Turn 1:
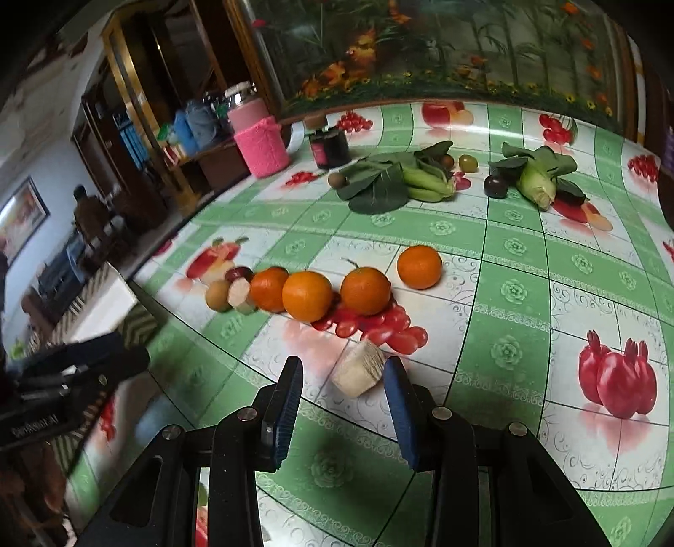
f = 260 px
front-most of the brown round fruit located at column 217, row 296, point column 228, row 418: point column 228, row 418
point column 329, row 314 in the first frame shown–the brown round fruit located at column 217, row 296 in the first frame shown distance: 10 centimetres
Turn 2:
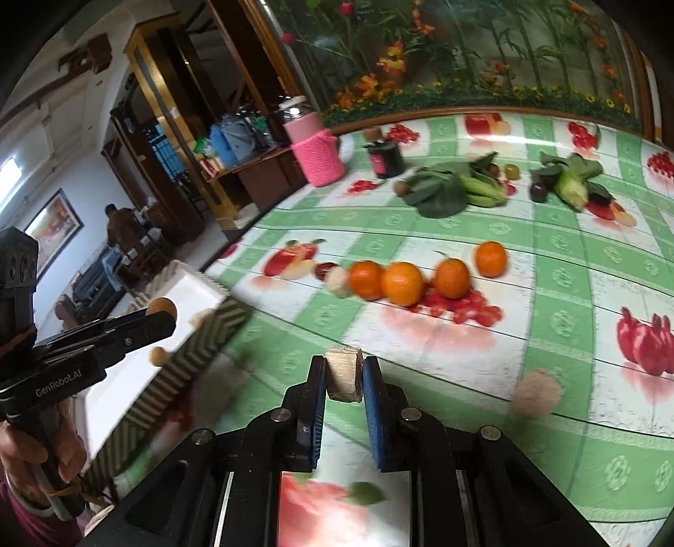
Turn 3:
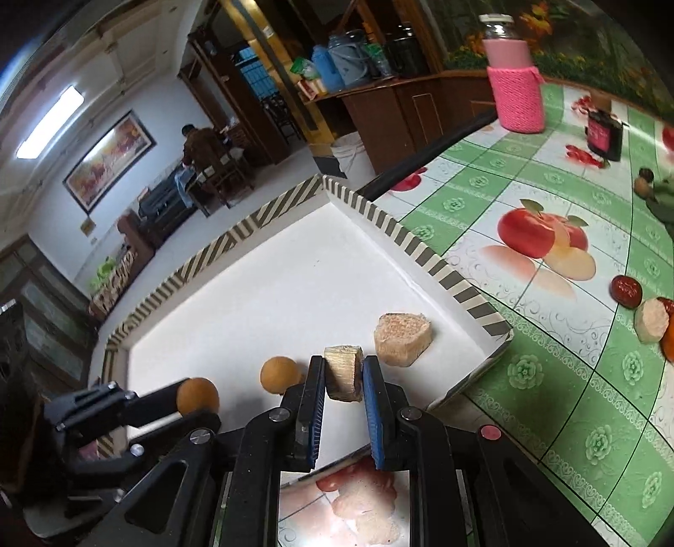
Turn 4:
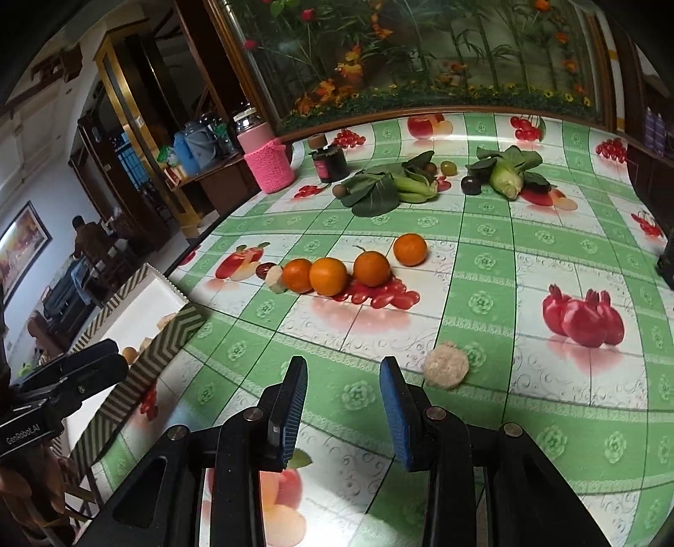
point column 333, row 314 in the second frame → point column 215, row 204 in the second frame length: 234 centimetres
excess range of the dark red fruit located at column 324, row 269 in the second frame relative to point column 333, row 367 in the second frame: 14 centimetres
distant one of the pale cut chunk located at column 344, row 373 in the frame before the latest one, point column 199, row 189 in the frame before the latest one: point column 199, row 189 in the frame before the latest one
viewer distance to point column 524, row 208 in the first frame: 21 centimetres
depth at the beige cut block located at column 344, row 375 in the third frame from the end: 12 centimetres
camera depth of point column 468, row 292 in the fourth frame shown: 20 centimetres
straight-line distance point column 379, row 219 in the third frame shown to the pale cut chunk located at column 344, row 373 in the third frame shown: 12 centimetres
